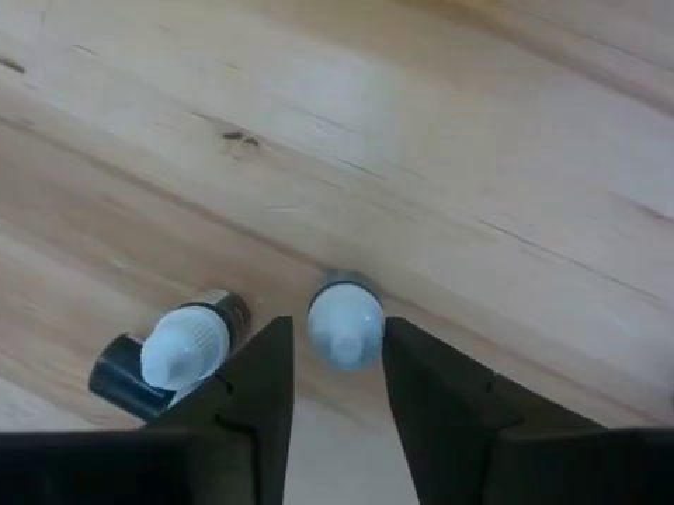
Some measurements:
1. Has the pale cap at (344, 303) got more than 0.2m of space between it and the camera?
no
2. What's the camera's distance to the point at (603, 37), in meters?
0.130m
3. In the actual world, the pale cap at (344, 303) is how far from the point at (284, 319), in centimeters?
1.6cm
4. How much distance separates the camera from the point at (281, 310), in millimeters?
136mm
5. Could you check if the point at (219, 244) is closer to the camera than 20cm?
yes
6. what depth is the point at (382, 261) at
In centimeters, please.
13.5cm
